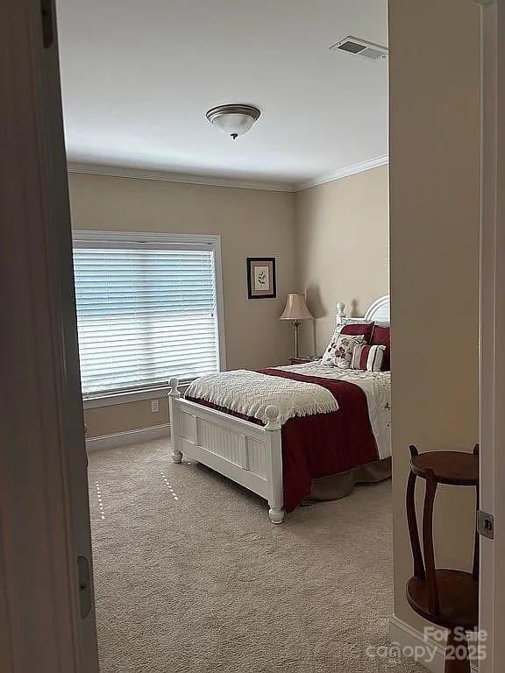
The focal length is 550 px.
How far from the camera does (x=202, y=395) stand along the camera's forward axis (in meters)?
4.46

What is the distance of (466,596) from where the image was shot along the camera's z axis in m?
1.80

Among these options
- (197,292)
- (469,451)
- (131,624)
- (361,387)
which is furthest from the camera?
(197,292)

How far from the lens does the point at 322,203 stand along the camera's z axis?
6.12 m

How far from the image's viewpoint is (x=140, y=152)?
15.4 feet

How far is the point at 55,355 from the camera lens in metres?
0.72

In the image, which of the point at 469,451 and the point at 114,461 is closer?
the point at 469,451

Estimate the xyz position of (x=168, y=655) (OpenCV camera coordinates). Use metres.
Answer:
(-0.35, 1.33, 2.28)

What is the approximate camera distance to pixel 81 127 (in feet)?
13.0

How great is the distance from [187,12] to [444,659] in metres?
2.89

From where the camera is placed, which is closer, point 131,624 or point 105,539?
point 131,624

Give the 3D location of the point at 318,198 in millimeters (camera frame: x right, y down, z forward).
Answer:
(749, -1562, 6168)

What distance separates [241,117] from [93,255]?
220cm

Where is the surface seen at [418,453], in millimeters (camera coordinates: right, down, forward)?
(653, 460, 2143)

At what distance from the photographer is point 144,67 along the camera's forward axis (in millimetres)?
2998

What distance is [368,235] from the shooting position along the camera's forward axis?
5523mm

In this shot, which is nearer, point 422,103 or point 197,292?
point 422,103

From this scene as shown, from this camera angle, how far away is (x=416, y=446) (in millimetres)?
2152

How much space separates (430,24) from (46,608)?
84.2 inches

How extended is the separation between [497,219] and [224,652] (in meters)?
2.02

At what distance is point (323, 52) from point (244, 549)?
2807 mm

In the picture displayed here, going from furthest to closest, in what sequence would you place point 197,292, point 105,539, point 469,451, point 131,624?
point 197,292
point 105,539
point 131,624
point 469,451

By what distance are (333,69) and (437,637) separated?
290 centimetres
